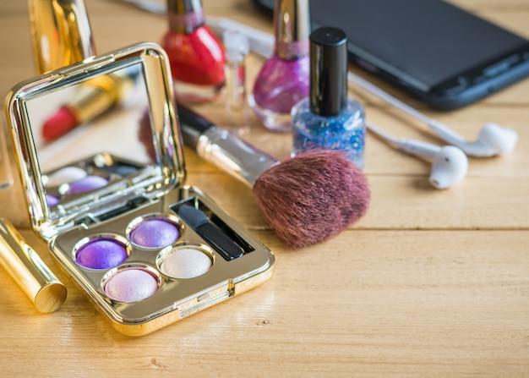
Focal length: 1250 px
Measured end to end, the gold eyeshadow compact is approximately 113 millimeters.
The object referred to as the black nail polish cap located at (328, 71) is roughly 37 millimeters long.
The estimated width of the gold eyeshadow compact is 65 millimeters.
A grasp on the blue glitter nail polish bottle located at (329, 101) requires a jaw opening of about 28 millimeters.
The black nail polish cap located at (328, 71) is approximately 15 millimeters in width.
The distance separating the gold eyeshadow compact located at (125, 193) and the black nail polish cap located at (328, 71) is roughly 100 millimeters.
